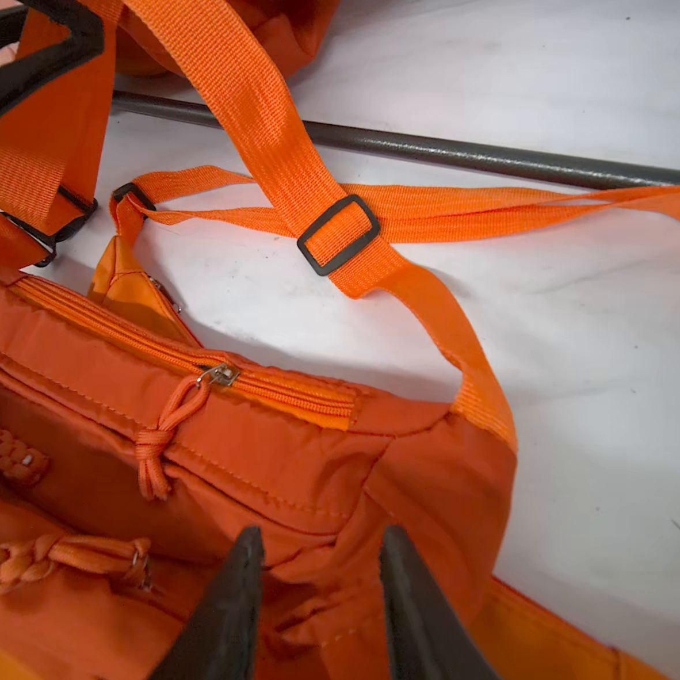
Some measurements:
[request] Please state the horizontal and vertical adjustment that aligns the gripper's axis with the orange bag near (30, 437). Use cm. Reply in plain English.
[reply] Shift 14.2 cm to the left and 4.0 cm down.
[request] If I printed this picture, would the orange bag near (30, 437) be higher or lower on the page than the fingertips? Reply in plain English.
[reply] In the picture, the orange bag near (30, 437) appears higher than the fingertips.
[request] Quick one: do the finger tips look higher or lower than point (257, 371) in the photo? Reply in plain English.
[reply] In the photo, the finger tips appear lower than point (257, 371).
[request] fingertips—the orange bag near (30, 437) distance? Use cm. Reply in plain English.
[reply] 17.0 cm away.
